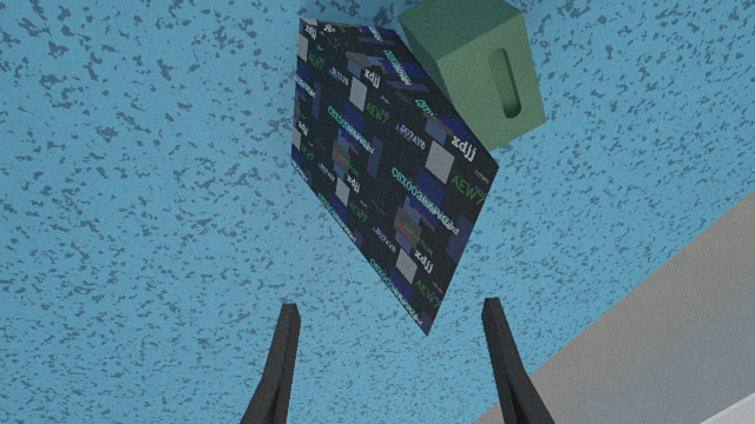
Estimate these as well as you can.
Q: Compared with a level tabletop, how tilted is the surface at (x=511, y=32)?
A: about 0 deg
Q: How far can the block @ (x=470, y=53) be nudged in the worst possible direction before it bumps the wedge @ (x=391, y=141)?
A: about 5mm
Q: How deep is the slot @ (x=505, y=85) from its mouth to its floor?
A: about 6mm
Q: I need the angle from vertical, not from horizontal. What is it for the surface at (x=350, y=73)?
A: about 21 deg
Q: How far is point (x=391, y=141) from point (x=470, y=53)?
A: about 56mm
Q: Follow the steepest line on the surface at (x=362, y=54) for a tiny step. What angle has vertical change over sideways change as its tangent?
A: about 90 deg
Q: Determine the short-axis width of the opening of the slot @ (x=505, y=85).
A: about 9mm
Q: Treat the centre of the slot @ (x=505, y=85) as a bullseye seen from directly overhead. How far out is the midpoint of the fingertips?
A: about 87mm
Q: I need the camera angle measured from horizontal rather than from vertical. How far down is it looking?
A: about 48 deg
